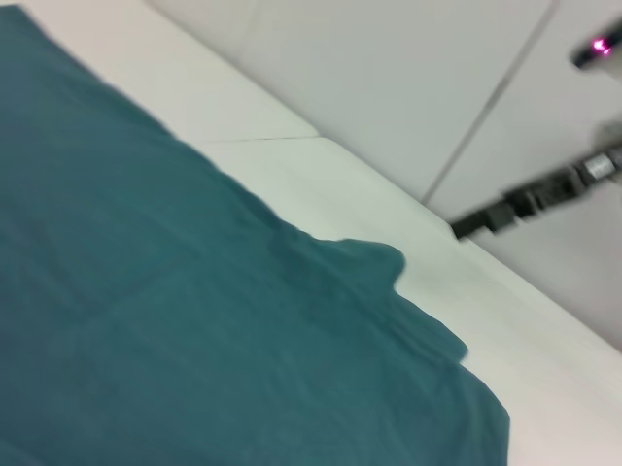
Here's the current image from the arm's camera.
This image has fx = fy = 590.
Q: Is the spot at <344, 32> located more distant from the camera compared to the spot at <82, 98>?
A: yep
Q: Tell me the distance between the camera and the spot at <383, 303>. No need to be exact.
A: ~0.52 m
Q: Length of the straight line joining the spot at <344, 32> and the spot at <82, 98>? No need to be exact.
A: ~0.42 m
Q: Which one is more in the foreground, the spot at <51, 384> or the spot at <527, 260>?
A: the spot at <51, 384>
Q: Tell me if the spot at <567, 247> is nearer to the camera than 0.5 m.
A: nope
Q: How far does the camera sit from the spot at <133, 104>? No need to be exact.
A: ~0.61 m
